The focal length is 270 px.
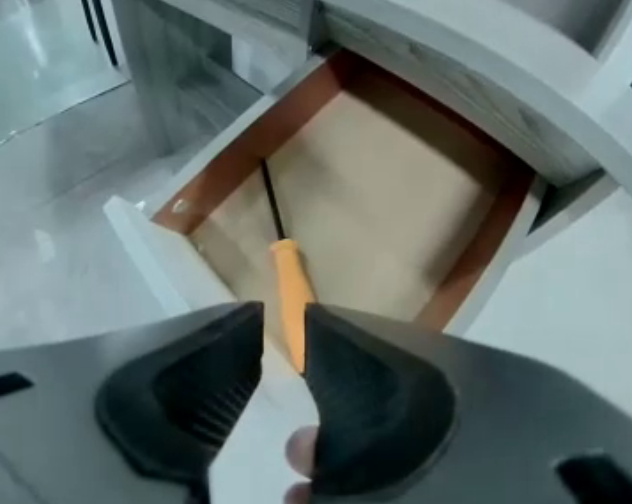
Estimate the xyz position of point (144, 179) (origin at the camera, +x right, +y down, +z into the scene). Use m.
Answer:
(-0.605, -0.229, 0.800)

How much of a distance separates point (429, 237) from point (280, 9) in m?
0.215

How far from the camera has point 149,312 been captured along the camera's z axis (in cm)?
68.3

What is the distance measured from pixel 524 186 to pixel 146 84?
865 millimetres

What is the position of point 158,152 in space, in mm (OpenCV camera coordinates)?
(-573, -336, 816)

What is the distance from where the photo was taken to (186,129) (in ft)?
2.693

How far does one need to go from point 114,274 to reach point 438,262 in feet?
2.786

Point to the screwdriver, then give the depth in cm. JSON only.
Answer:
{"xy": [284, 276], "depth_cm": 19.2}

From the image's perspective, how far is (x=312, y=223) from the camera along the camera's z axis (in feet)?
0.700

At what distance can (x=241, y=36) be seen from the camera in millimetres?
191

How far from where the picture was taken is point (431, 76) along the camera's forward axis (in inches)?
5.53

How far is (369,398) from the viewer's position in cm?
8.3

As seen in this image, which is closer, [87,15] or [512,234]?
[512,234]

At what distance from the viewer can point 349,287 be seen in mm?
207

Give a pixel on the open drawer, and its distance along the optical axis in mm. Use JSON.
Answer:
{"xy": [395, 197], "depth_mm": 210}

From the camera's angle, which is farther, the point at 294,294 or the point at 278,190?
the point at 278,190

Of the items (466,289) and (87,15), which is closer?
(466,289)

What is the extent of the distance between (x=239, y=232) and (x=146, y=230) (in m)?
0.082

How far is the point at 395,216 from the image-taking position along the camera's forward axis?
0.686 ft
